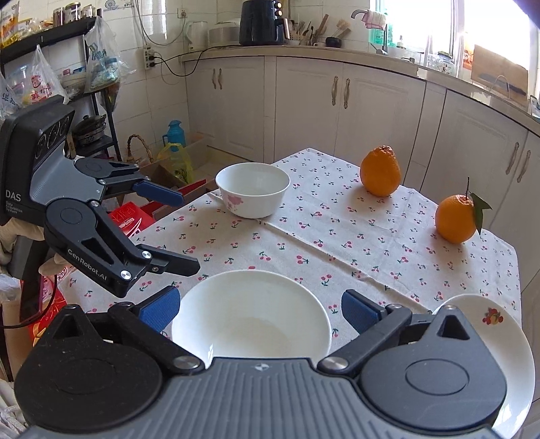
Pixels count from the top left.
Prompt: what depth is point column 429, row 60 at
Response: Maybe 85.2 cm.

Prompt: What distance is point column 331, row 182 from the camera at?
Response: About 46.6 cm.

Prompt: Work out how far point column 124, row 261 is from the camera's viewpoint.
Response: About 15.1 cm.

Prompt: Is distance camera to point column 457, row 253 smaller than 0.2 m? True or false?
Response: false

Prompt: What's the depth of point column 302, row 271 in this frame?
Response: Point column 302, row 271 sits about 30.0 cm away.

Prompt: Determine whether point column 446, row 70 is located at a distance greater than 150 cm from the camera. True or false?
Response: false

